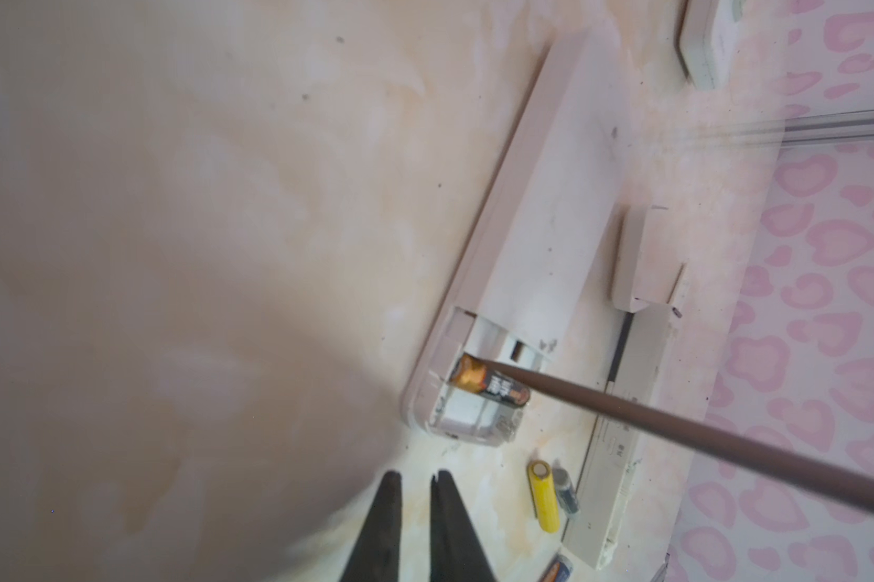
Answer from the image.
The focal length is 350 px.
1. If the face-down remote near (540, 238) and the yellow battery near (545, 495) swapped places, would the face-down remote near (540, 238) end up farther from the camera than it is now?
A: no B: yes
B: yes
2. If the camera focused exactly on the yellow battery near (545, 495), would the face-down remote near (540, 238) be blurred because it lies in front of the focus or behind the focus?
A: in front of the focus B: behind the focus
A: in front of the focus
3. Rejecting the object shown lower in the frame, which of the yellow battery near (545, 495) or the face-down remote near (540, 238) would be chosen?
A: the face-down remote B: the yellow battery
A: the face-down remote
4. If a banner gradually covered the image from the bottom up, which of the face-down remote near (540, 238) or the yellow battery near (545, 495) would be hidden first?
A: the face-down remote B: the yellow battery
B: the yellow battery
